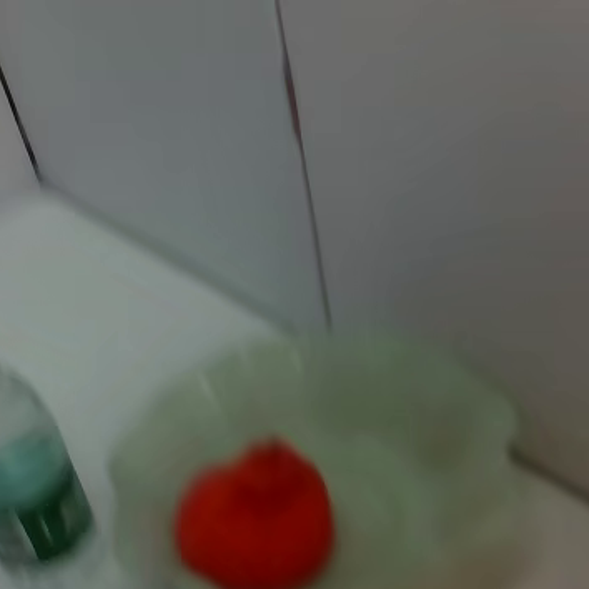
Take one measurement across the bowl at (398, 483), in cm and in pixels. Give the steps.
Physical size ≈ 21.5 cm
Edge pixels: (123, 566), (488, 386)
Size in pixels = √((488 - 123)² + (566 - 386)²) = 407 px
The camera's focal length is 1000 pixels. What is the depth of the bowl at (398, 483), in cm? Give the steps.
Distance from the camera = focal length × physical size / size in pixels = 1000 × 21.5 / 407 = 52.8 cm
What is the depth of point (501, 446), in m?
0.506
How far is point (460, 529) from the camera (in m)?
0.509
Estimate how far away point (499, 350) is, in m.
0.525
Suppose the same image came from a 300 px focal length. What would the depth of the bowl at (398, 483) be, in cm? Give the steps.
Distance from the camera = focal length × physical size / size in pixels = 300 × 21.5 / 407 = 15.8 cm
